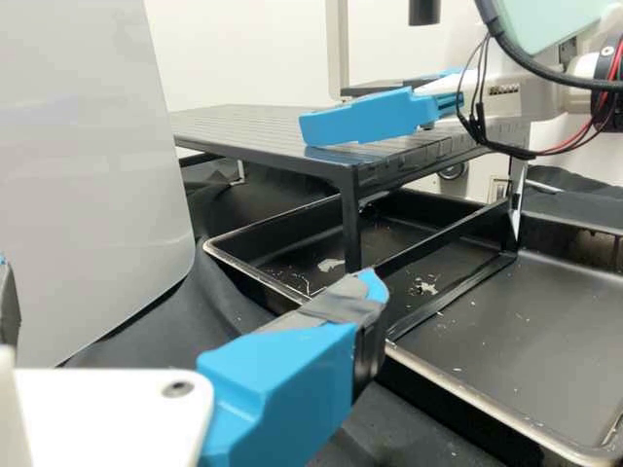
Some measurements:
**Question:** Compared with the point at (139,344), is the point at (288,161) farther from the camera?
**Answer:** nope

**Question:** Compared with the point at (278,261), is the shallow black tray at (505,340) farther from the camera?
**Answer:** nope

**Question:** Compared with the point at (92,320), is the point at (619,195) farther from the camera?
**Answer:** yep

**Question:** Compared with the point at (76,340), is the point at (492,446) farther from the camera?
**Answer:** nope

